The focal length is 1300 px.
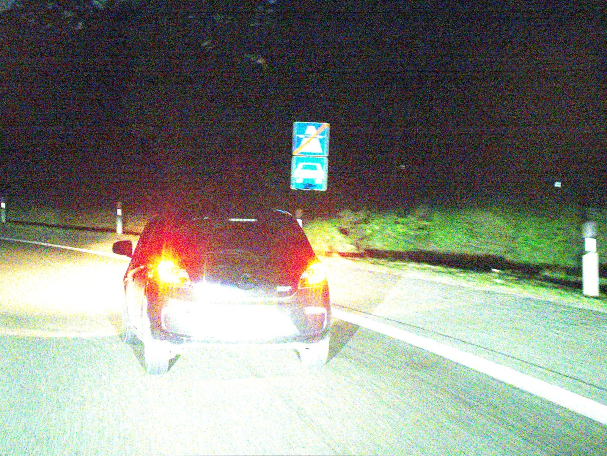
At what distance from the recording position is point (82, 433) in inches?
346

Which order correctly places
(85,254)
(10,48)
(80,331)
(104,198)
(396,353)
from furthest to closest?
(10,48)
(104,198)
(85,254)
(80,331)
(396,353)

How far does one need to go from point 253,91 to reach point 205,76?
6.73ft

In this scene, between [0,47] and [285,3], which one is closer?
[285,3]

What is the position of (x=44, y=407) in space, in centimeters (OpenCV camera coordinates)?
(-196, 135, 983)

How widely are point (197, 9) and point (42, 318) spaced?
25461 mm

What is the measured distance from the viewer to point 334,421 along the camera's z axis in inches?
353

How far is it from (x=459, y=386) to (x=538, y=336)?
374 cm

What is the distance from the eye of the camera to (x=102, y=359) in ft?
41.8

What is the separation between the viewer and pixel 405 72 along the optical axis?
3521 centimetres

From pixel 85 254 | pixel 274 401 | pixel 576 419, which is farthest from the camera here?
pixel 85 254

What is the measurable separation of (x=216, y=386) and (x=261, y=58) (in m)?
34.1

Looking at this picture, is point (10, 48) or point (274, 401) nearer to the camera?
point (274, 401)

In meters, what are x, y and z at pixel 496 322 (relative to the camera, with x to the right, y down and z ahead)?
(2.31, 1.12, 15.65)

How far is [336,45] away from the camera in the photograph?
43.3m

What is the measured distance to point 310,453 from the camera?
7.92 m

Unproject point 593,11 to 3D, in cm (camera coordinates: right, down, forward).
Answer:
(682, -505, 3068)

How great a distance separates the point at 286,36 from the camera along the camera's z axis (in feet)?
136

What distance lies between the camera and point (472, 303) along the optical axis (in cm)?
1795

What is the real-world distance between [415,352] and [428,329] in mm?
2066

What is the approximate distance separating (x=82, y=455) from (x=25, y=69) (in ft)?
239

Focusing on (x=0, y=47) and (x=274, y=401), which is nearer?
(x=274, y=401)

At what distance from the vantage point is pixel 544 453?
7863 millimetres
